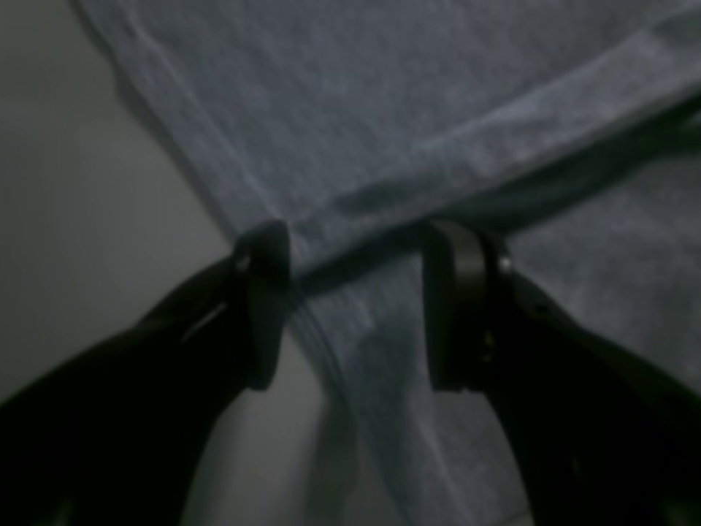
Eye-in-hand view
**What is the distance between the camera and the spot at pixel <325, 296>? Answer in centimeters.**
Around 15.8cm

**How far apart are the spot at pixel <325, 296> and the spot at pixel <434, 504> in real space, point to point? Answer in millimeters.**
Around 85mm

